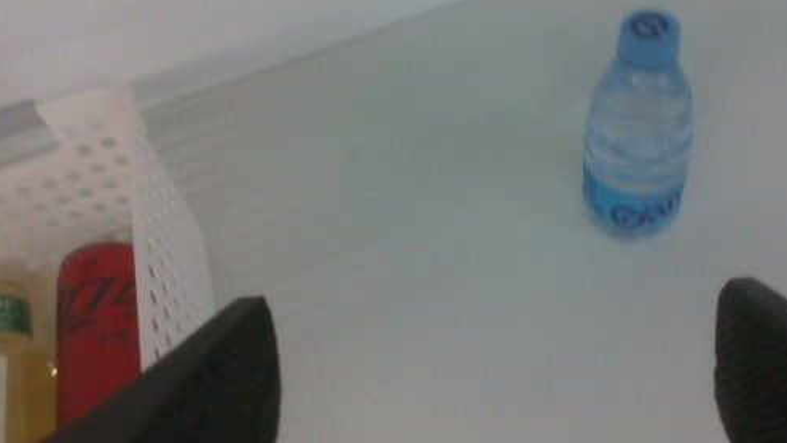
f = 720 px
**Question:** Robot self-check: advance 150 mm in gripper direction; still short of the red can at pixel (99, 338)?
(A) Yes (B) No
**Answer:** A

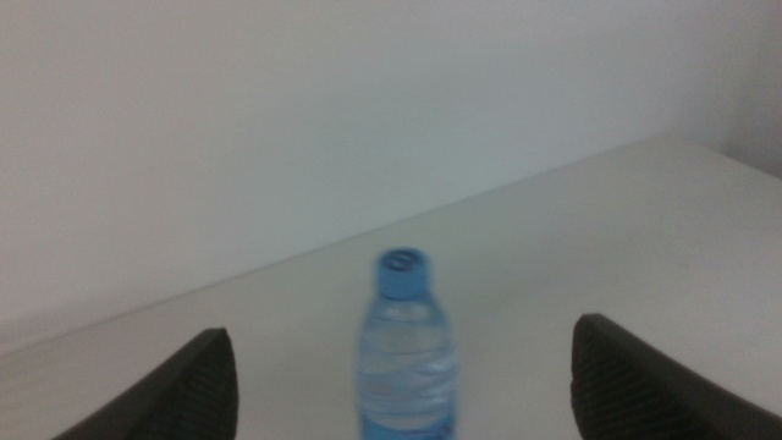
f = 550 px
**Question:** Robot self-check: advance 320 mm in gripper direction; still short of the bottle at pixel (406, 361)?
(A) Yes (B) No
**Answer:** B

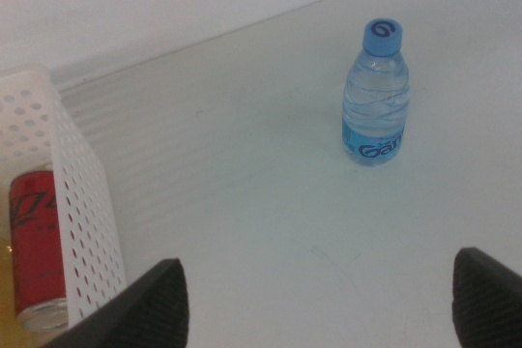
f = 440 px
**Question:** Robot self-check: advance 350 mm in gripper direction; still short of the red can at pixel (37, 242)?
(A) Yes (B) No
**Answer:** B

